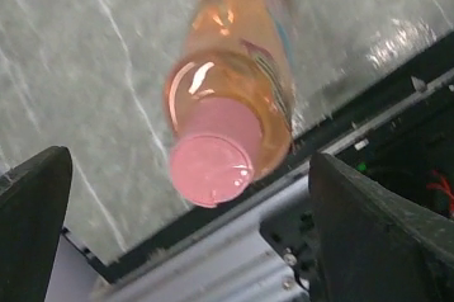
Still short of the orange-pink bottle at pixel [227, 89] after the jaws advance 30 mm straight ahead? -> Yes
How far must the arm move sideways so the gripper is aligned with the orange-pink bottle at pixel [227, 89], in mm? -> 12 mm right
